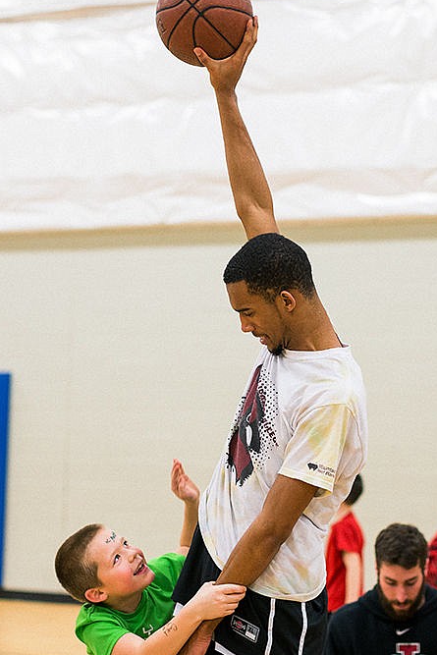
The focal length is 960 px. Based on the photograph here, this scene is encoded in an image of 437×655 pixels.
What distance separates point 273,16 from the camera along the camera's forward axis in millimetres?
6821

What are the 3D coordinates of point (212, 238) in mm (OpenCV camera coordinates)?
(-42, -641, 6901)

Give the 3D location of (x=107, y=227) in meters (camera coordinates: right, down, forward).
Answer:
(-0.82, -0.74, 7.07)

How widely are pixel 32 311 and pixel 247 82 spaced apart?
2.32 m

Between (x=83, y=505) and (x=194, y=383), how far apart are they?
3.99ft

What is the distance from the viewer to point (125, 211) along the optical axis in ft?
23.0

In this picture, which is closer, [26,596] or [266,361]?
[266,361]

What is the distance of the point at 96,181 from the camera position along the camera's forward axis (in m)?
7.07

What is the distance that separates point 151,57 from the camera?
23.3ft

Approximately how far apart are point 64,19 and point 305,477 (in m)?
5.93

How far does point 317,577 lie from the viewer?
2.40 m

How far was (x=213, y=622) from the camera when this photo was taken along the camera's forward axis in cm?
238

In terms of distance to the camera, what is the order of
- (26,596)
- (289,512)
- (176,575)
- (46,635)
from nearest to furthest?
(289,512) < (176,575) < (46,635) < (26,596)

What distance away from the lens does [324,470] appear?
2.26m

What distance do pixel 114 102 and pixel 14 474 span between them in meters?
2.87

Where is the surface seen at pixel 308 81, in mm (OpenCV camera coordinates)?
(629, -1711, 6707)

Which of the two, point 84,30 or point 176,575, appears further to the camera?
point 84,30

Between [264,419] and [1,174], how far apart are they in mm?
5412

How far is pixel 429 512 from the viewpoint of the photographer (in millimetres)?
6262

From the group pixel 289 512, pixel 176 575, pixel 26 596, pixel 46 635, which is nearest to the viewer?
pixel 289 512

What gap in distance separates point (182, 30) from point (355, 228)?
364 cm

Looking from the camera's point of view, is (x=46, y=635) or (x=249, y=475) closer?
(x=249, y=475)

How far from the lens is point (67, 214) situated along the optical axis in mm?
7155
